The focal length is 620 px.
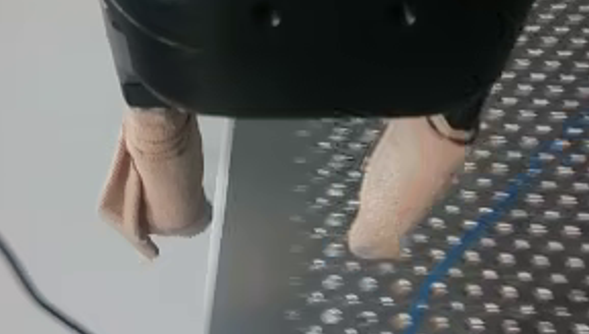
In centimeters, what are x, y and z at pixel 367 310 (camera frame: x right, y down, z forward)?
(4.3, 8.4, 36.4)

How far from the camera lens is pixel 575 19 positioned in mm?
454

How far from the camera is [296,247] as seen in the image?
37.9cm

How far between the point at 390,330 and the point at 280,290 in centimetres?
6.7

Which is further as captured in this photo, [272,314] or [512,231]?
[512,231]

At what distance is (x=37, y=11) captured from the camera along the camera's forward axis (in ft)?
1.485

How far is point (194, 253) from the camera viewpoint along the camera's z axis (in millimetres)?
378

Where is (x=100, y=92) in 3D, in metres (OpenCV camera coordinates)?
(-0.135, -0.052, 0.426)

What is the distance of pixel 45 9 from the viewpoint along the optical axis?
0.453m

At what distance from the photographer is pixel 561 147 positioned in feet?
1.352

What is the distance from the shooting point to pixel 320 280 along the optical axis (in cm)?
37.1

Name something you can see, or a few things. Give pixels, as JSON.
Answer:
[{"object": "cable", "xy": [486, 225]}]

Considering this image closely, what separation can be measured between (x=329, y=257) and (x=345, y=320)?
1.52 inches

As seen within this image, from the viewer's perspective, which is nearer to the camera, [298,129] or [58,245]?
[58,245]

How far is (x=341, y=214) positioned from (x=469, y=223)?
78 mm

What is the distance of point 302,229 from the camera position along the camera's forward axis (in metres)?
0.384

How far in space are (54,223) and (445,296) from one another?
24.4 centimetres

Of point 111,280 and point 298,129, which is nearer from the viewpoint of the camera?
point 111,280
